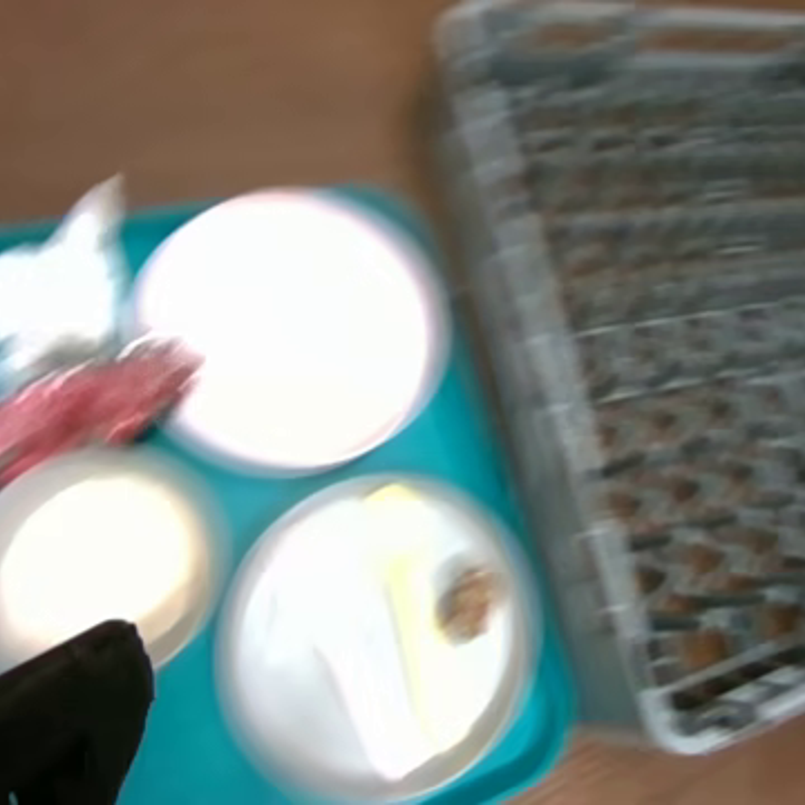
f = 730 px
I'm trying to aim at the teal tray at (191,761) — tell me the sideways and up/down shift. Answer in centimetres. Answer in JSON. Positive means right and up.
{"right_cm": -17, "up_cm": -28}
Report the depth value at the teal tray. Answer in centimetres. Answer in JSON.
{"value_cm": 40}
